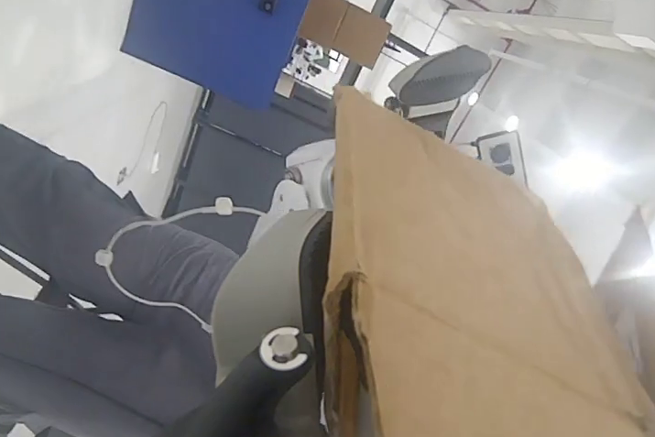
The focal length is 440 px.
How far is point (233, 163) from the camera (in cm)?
524.7
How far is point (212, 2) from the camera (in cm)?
58.7
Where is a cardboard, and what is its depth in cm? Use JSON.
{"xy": [333, 24], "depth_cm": 73.2}
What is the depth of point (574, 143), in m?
6.089
